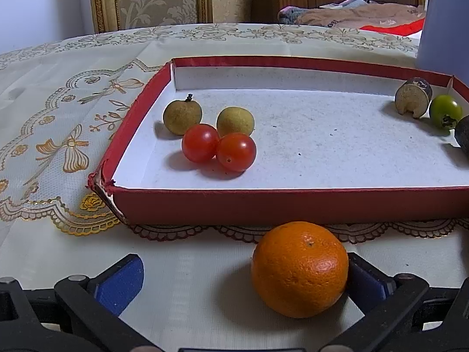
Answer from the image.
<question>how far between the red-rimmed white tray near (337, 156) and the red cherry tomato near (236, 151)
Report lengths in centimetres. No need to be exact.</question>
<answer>8 centimetres</answer>
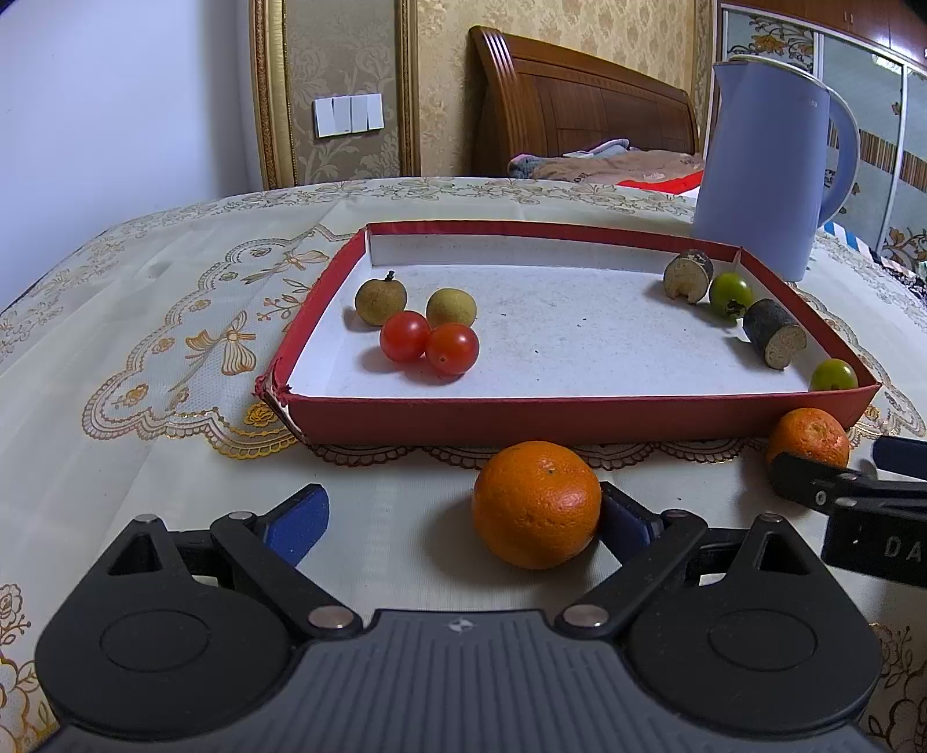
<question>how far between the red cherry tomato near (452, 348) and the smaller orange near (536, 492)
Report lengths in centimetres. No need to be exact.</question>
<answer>10 centimetres</answer>
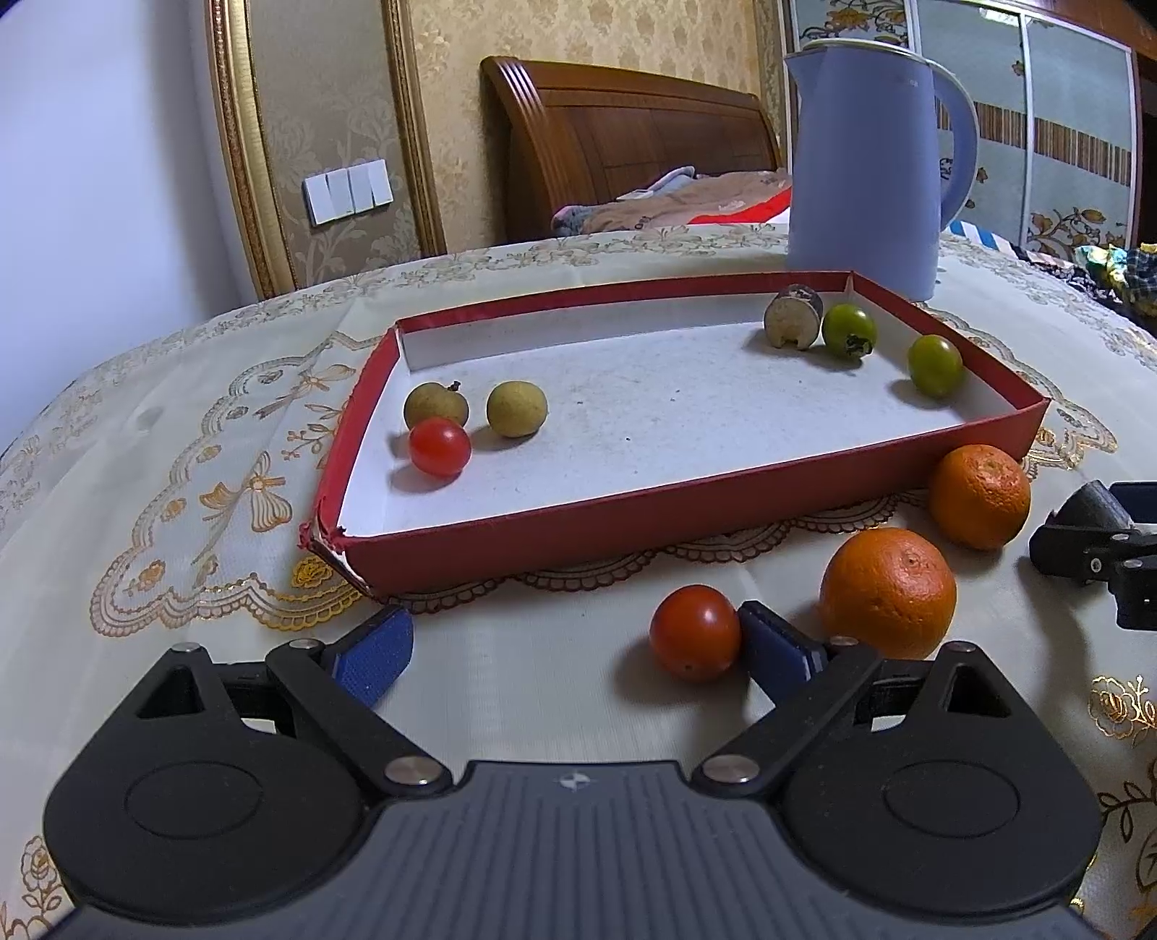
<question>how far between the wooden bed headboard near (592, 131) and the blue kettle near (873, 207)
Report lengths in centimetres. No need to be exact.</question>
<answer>108 centimetres</answer>
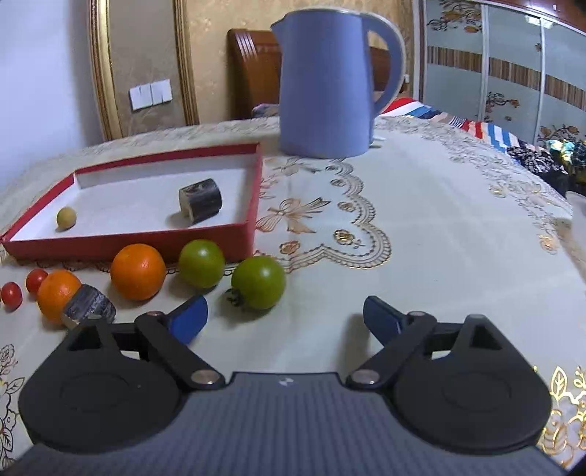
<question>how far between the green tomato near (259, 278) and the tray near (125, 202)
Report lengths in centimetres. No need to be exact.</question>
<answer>25 centimetres</answer>
